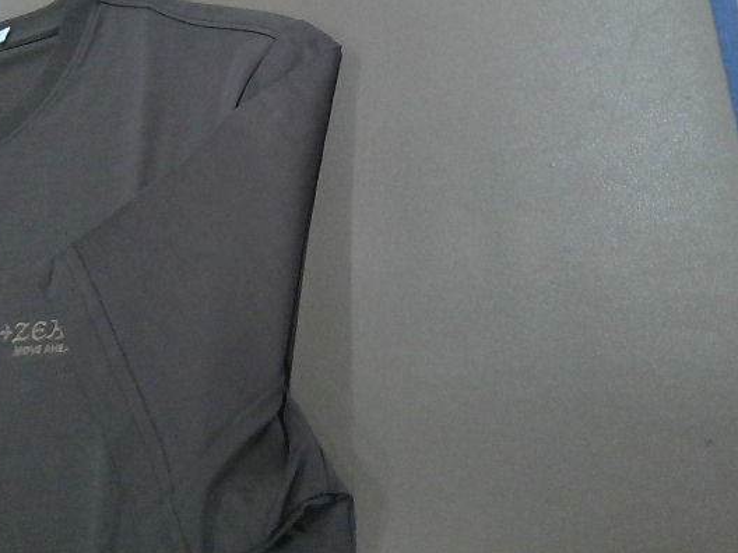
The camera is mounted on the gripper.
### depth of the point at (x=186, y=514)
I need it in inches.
10.1 inches.

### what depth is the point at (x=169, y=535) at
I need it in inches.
10.1 inches.

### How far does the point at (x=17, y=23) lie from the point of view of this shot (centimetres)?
38.6 centimetres.

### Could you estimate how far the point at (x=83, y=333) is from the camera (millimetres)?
299 millimetres.

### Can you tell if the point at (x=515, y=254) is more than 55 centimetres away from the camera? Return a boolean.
False

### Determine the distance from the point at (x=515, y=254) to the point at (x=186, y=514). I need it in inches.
6.5 inches.

